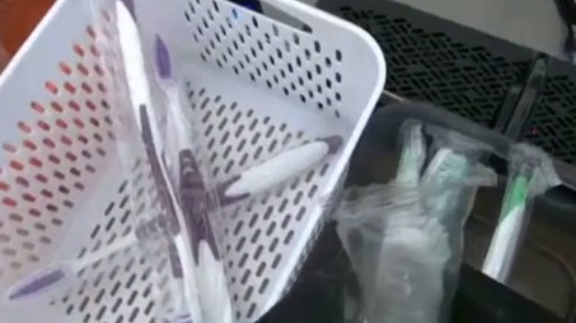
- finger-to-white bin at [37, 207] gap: 21 centimetres
